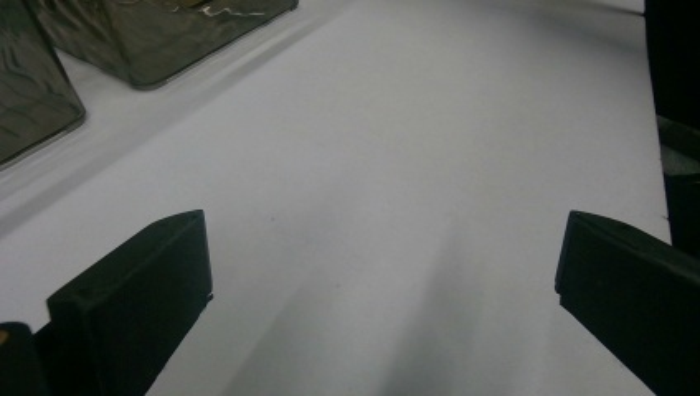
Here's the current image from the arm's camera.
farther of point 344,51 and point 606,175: point 344,51
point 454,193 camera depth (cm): 17.1
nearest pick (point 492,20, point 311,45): point 311,45
